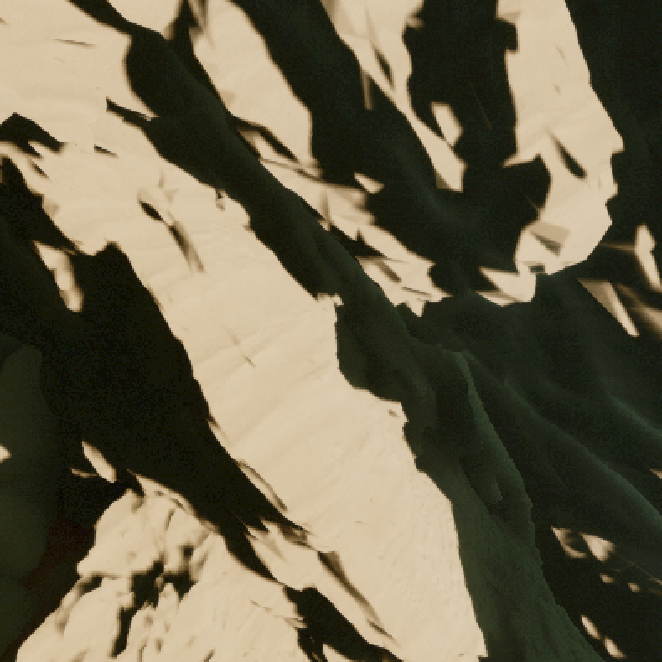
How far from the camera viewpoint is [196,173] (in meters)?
13.0

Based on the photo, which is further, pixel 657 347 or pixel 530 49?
pixel 657 347

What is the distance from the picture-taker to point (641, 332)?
506 inches

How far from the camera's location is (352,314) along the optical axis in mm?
18246

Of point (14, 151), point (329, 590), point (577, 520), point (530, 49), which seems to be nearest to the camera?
point (530, 49)

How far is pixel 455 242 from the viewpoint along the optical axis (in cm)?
1342

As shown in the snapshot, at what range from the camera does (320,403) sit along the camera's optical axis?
13.9 m

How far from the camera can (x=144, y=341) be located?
12875 mm

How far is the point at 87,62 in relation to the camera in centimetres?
1010

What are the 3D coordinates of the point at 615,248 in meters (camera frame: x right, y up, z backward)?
(7.18, 2.07, -13.16)

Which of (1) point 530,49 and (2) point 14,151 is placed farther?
(2) point 14,151

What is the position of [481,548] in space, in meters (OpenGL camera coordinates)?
(5.77, -8.25, -20.15)

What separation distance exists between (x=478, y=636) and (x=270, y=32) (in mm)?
16982

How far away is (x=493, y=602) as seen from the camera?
1856cm

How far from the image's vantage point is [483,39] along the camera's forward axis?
951cm

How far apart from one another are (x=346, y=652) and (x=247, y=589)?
12.7 feet

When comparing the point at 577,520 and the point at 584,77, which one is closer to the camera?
the point at 584,77

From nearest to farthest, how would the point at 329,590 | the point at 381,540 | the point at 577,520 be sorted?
the point at 329,590 → the point at 381,540 → the point at 577,520

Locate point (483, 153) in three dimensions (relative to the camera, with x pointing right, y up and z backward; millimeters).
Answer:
(3190, 3689, -10974)

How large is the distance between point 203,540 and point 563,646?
15523mm

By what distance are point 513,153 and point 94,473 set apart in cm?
1309

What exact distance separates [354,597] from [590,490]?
10798 mm

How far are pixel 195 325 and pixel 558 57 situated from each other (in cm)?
898
